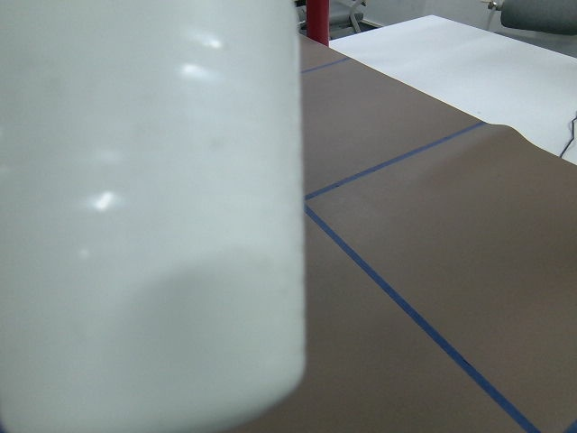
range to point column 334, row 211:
23.2 inches.
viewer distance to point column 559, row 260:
19.6 inches.
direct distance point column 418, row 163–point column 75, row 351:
24.2 inches.
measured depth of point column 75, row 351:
5.2 inches.
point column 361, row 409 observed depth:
14.8 inches.
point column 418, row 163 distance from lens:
26.3 inches.
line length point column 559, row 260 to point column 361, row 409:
12.2 inches.
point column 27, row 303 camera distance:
5.2 inches.
